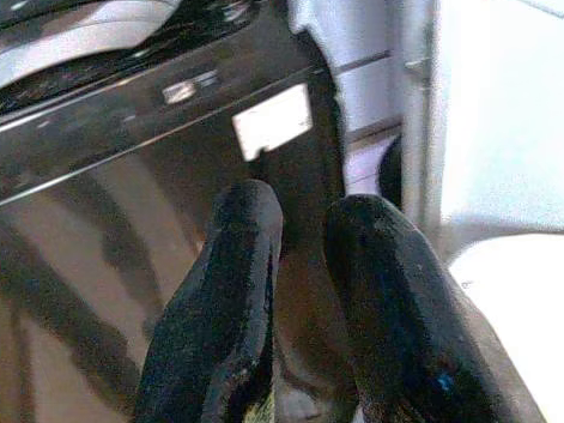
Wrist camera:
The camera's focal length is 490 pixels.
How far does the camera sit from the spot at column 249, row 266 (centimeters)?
Approx. 7.1 cm
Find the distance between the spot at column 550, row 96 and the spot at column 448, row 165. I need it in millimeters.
Approx. 135 mm
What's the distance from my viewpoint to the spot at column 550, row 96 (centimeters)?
Approx. 27.7 cm
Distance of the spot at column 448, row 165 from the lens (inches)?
Approx. 16.1 in
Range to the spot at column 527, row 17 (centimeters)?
Approx. 26.6 cm
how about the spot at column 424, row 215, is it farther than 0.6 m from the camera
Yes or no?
No
